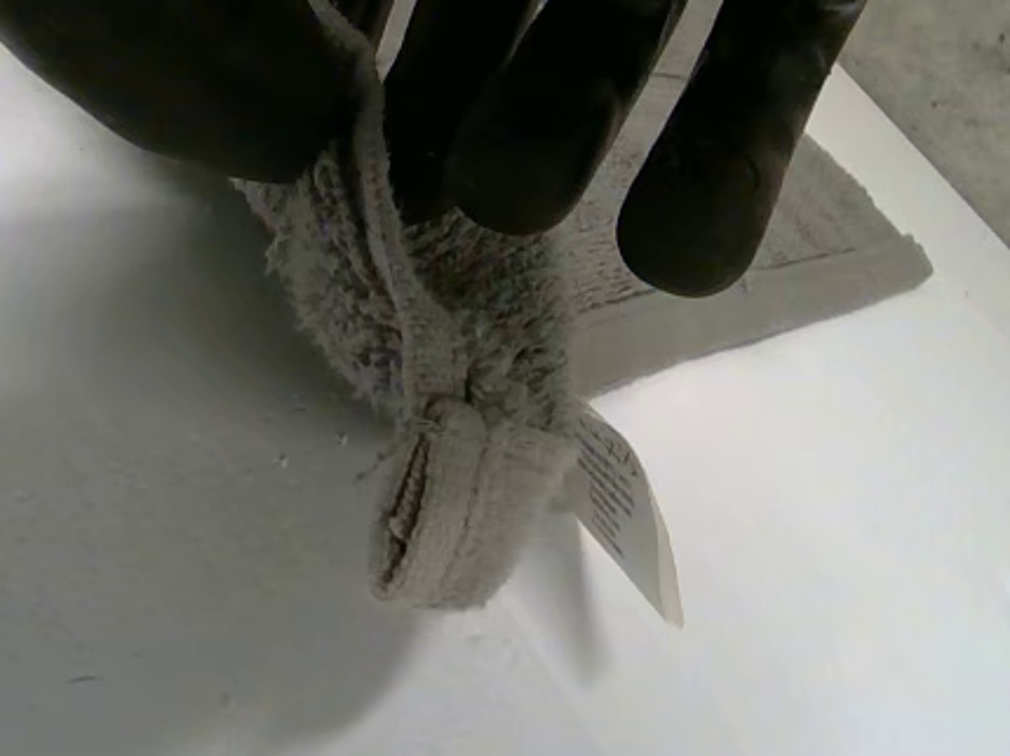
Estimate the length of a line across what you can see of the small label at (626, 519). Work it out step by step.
Physical size ≈ 1.3 cm
Edges: (593, 536), (656, 504)
Size in pixels = √((656 - 593)² + (536 - 504)²) = 71 px
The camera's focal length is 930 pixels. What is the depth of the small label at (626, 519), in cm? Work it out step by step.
Distance = focal length · physical size / size in pixels = 930 · 1.3 / 71 = 17.0 cm
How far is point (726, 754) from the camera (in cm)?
16.1
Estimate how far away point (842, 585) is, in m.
0.215
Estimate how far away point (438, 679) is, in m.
0.138
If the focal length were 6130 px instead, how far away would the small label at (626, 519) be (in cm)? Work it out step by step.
Distance = focal length · physical size / size in pixels = 6130 · 1.3 / 71 = 112.2 cm
